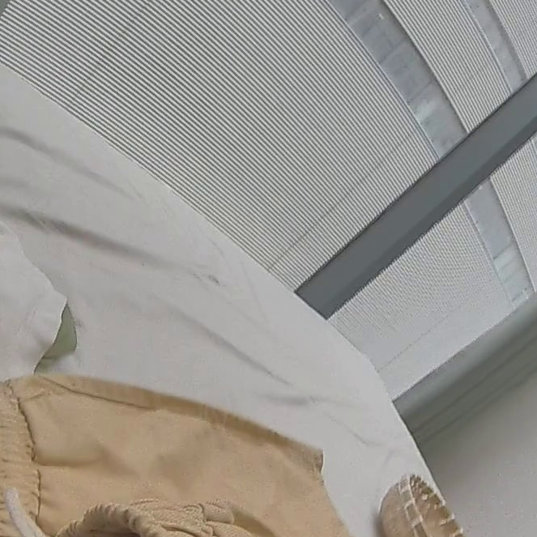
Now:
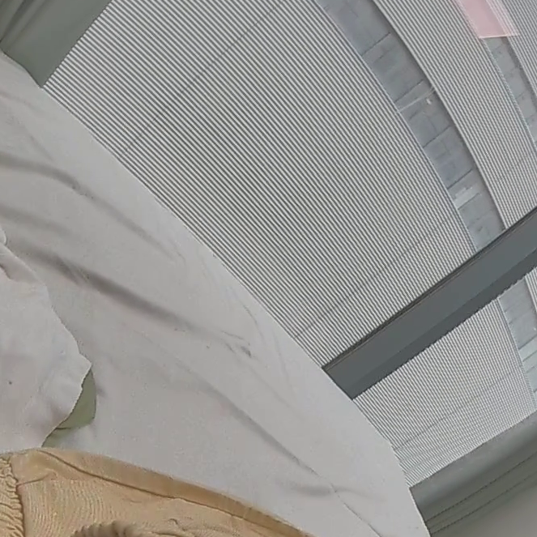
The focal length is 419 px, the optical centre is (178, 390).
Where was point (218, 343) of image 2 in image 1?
[184, 273]
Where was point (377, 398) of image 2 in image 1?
[353, 313]
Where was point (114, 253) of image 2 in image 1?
[75, 200]
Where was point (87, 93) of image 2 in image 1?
[27, 48]
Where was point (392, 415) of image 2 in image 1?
[369, 328]
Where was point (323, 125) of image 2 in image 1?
[267, 52]
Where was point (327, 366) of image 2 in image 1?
[300, 287]
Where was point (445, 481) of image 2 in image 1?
[427, 390]
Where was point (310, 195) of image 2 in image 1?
[262, 123]
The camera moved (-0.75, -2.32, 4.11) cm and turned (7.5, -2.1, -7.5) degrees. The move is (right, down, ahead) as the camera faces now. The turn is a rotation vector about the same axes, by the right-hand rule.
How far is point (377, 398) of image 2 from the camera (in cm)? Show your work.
In image 1: (353, 313)
Lens distortion: too large to triangulate
Estimated depth ≈ 146.7 cm
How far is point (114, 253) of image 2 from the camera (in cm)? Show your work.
In image 1: (75, 200)
Lens distortion: too large to triangulate
Estimated depth ≈ 54.2 cm
